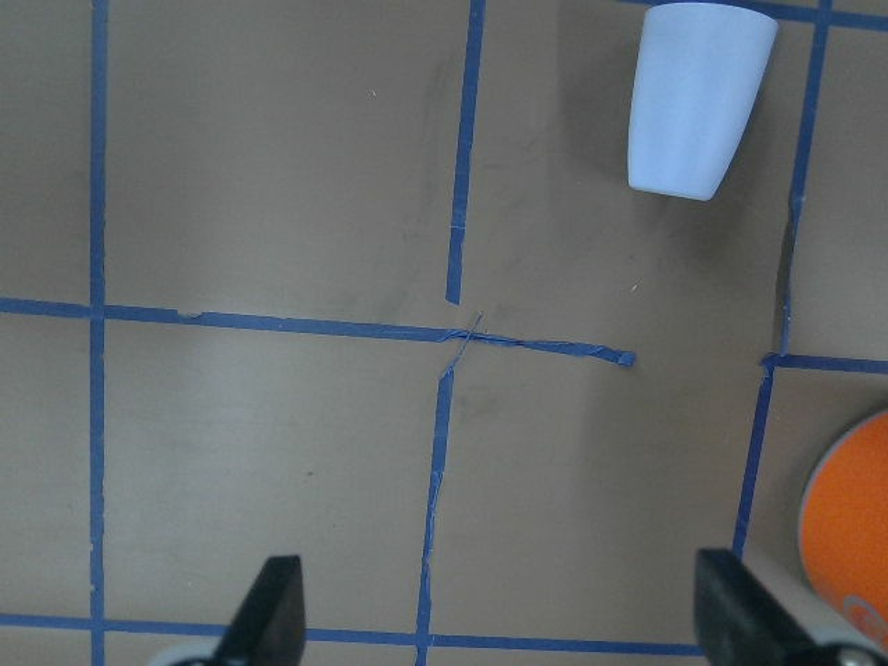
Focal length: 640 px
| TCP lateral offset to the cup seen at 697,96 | right by 132 mm |
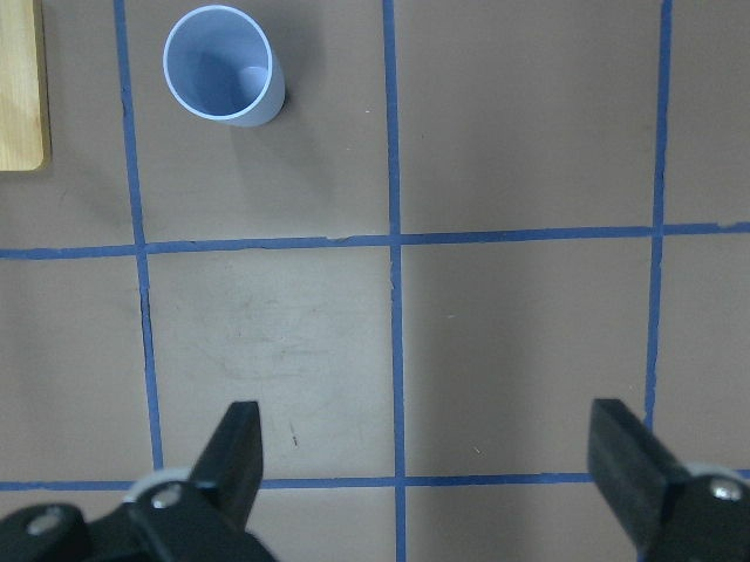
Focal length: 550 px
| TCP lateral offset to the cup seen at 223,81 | left by 160 mm |
